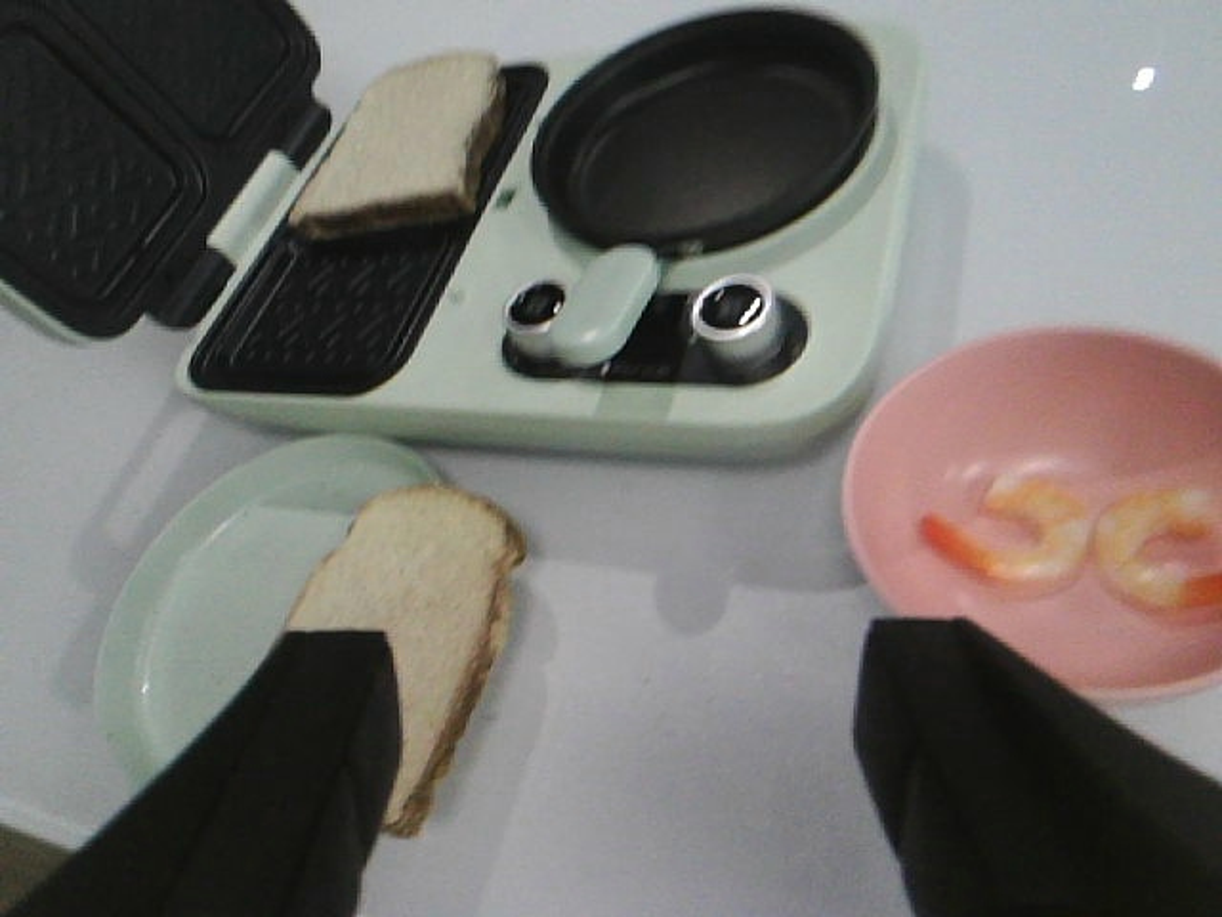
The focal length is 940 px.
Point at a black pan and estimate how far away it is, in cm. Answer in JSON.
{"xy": [718, 125], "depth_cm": 45.6}
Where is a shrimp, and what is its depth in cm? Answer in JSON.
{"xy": [1135, 520], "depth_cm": 31.7}
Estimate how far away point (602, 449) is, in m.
0.402
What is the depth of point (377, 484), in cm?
46.1
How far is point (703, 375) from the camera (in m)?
0.361
